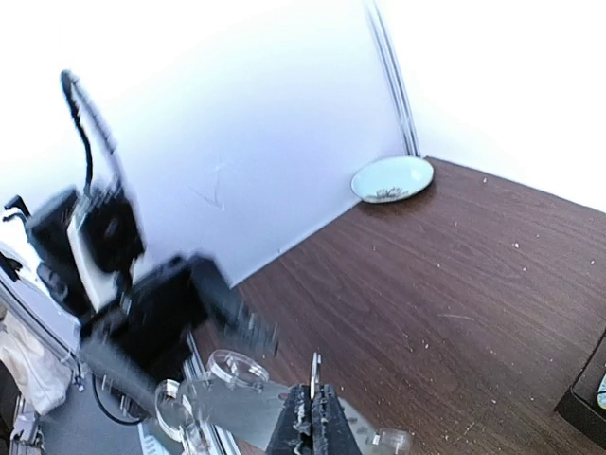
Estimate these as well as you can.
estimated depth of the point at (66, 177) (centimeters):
47.5
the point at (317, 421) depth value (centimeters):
7.0
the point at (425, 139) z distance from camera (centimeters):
77.5
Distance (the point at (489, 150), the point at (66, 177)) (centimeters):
85.3
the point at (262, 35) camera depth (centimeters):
56.3
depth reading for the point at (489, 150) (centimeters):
61.0
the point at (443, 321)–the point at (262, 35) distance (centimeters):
60.5
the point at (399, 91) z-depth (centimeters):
74.0
